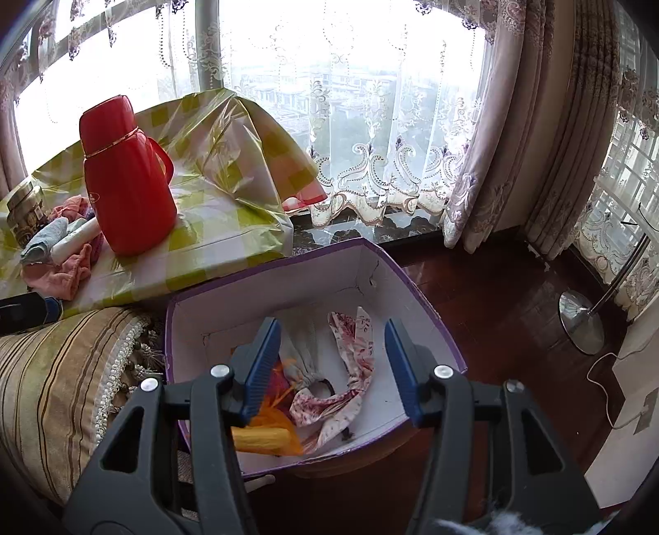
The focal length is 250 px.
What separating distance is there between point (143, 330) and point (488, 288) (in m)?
1.354

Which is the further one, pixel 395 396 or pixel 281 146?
pixel 281 146

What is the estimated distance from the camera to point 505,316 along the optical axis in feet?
3.305

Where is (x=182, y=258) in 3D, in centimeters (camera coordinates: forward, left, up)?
(30.0, 20.4, -0.4)

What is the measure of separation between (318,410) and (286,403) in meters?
0.043

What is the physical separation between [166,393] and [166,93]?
860mm

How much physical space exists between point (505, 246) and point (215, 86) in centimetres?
172.3

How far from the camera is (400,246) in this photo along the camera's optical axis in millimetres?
1249

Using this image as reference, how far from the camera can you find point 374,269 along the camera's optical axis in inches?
15.39

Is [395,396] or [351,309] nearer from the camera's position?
[395,396]

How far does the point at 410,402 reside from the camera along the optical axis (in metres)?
0.069

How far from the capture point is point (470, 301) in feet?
3.480

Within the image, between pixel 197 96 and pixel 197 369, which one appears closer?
pixel 197 369

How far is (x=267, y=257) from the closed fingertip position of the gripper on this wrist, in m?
0.214

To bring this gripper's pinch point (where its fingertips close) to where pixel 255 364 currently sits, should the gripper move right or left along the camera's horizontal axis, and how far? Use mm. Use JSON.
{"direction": "left", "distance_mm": 30}

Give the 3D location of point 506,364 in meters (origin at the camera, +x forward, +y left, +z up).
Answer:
(0.835, -0.749, -0.469)

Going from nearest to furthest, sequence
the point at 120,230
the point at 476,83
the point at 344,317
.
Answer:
the point at 120,230, the point at 344,317, the point at 476,83

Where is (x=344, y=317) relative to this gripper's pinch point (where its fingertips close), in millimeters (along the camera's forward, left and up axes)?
(269, -16, -63)

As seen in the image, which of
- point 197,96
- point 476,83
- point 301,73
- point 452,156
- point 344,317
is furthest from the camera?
point 452,156

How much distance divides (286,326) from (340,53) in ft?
2.657

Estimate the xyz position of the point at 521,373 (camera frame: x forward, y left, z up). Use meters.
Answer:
(0.797, -0.829, -0.518)

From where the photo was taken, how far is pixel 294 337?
0.360 metres

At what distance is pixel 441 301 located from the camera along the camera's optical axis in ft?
3.474

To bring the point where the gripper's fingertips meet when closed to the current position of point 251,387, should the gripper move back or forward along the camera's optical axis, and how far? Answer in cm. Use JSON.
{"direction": "back", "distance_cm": 5.7}

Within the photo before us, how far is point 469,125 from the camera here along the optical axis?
874 mm

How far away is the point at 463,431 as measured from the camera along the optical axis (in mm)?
47

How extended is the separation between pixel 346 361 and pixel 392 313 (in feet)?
0.323
